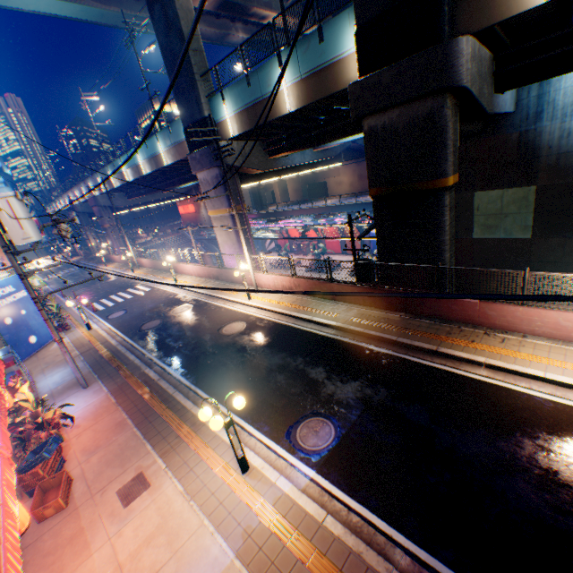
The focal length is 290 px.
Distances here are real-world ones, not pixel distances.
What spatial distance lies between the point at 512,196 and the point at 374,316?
40.9 feet

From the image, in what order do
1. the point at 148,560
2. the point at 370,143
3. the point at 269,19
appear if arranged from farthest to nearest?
1. the point at 269,19
2. the point at 370,143
3. the point at 148,560

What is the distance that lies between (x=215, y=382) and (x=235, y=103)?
1579 centimetres

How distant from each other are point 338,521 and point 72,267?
5546cm

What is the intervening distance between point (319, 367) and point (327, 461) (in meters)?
3.65

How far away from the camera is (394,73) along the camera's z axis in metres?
10.3

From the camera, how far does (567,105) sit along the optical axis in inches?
558

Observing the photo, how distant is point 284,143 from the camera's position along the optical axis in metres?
19.6

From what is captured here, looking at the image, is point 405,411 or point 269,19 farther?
point 269,19

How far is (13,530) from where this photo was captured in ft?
11.1

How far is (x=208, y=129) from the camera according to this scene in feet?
47.3

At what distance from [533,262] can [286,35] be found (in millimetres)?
18924

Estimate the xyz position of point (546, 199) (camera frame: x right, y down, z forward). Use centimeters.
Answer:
(1455, -488, 1603)

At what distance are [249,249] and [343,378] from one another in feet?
47.5

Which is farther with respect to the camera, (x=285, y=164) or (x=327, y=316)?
(x=285, y=164)

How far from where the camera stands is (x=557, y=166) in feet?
50.0

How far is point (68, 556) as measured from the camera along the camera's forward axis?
6090 mm

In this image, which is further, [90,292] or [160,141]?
[90,292]

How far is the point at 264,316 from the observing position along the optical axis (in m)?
15.3

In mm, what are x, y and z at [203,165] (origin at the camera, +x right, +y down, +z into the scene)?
(-5840, -8555, 20203)

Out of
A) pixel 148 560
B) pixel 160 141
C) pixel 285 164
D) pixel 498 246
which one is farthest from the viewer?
pixel 160 141

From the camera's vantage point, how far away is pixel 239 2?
28.9 metres

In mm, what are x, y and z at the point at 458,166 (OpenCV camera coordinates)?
(10941, -7644, 18188)
